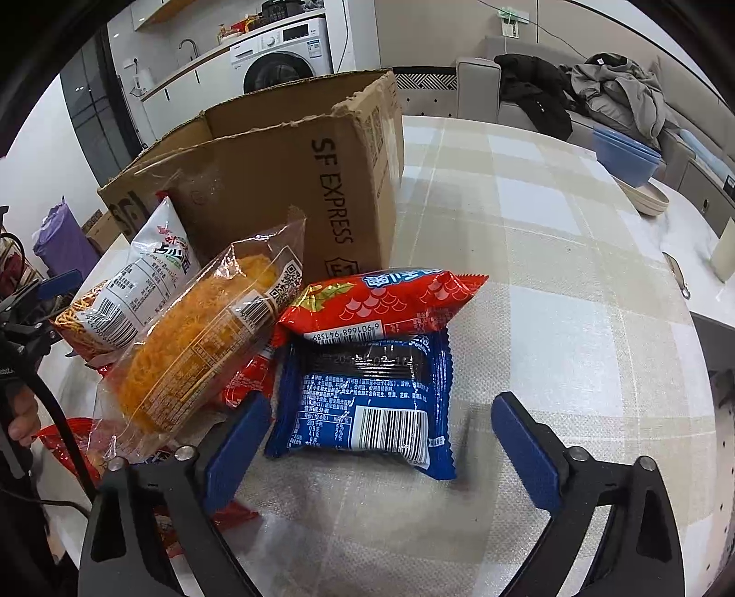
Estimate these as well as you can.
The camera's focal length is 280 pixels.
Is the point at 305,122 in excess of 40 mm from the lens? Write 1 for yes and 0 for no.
1
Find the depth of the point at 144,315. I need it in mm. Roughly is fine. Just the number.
96
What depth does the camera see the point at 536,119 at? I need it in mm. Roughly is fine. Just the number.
1075
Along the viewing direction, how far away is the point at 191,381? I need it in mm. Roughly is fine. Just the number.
89
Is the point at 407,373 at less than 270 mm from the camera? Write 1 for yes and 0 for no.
1
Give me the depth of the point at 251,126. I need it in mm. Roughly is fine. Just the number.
220
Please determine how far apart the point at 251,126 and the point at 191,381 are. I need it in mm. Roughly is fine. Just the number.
265
